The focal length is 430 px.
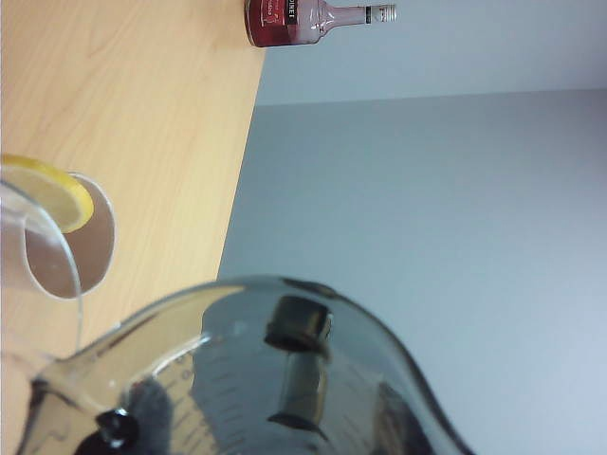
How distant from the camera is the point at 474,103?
6.923ft

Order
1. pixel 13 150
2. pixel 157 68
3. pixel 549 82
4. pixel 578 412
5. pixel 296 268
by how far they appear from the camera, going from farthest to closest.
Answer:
pixel 549 82 → pixel 296 268 → pixel 578 412 → pixel 157 68 → pixel 13 150

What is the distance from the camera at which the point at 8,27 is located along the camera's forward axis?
313mm

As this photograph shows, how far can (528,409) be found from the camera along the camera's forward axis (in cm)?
138.0

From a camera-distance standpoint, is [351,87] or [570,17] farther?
[351,87]

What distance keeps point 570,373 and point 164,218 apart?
1.434m

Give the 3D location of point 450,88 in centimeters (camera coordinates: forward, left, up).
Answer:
(211.6, -68.9, 67.2)

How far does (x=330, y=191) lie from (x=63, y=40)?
5.449 ft

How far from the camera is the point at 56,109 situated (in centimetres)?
36.1

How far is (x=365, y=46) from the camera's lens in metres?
1.999

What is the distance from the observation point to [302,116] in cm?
231.3

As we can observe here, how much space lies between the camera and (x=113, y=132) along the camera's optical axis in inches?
17.09

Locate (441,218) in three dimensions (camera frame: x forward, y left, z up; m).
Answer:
(1.797, -0.552, 0.032)

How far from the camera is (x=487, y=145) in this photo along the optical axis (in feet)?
6.437

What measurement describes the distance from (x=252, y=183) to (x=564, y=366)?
1.476 meters

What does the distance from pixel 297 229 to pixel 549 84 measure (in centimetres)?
135.6

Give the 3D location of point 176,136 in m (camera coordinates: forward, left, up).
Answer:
(0.564, 0.172, 0.118)

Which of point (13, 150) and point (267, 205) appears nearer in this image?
point (13, 150)

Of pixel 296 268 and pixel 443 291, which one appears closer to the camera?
pixel 443 291

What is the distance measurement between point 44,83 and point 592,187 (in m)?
1.940

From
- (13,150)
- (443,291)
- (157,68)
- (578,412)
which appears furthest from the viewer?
(443,291)

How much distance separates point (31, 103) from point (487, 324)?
1534mm

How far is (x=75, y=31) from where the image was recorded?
0.383 m
